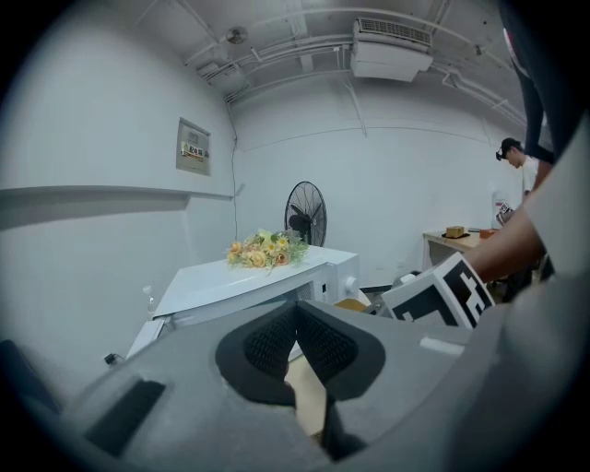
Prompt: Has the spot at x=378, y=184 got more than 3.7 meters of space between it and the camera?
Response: no

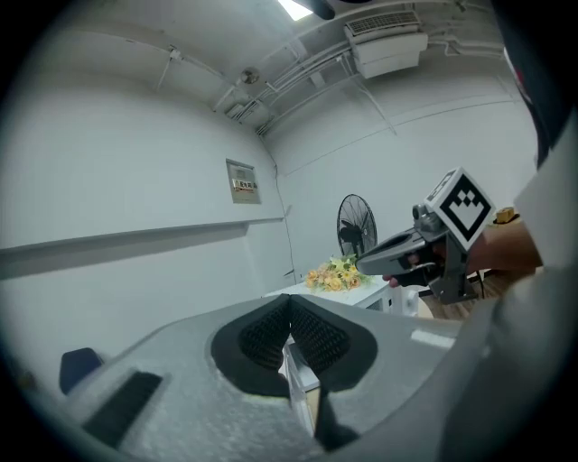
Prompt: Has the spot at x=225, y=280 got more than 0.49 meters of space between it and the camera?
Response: yes

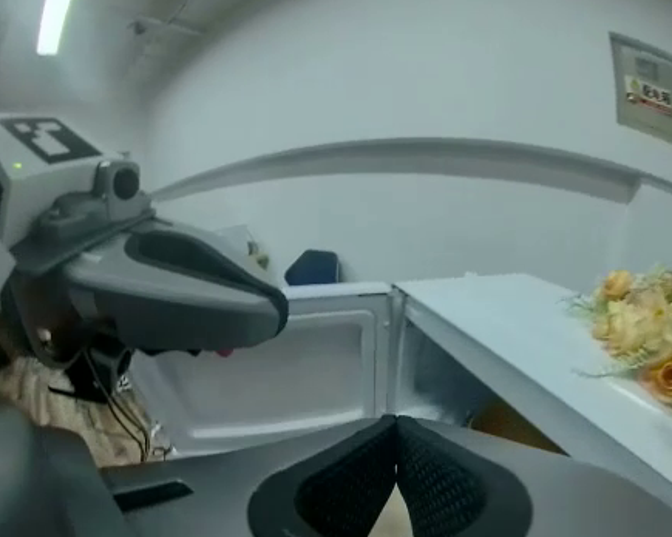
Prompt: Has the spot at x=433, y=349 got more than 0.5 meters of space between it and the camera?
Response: no

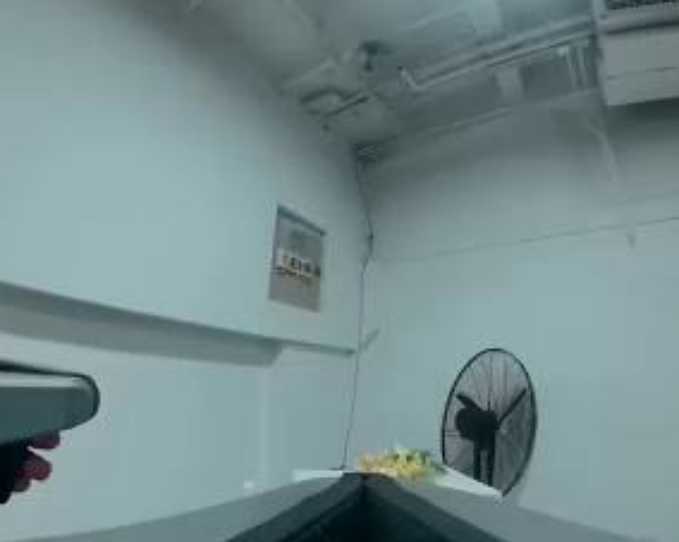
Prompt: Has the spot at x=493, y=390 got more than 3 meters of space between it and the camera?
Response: no

